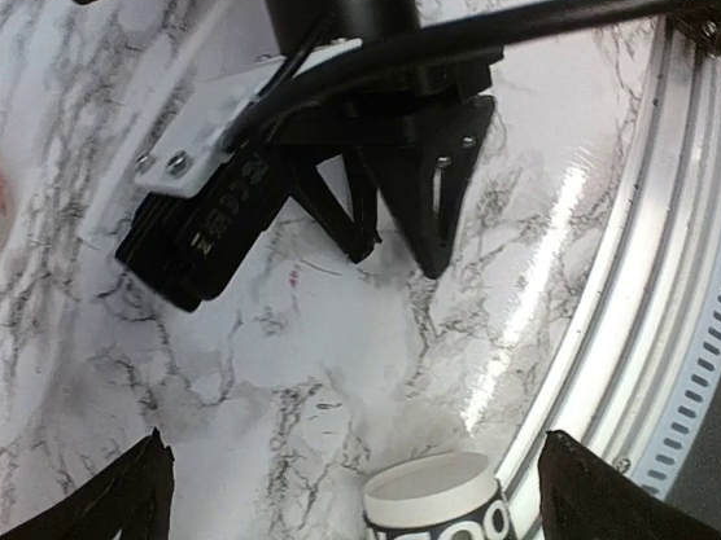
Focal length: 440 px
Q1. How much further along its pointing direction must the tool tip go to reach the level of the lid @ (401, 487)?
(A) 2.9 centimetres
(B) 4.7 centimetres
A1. B

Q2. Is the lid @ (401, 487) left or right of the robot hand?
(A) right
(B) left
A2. A

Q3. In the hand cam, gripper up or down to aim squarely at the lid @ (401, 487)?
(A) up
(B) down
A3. B

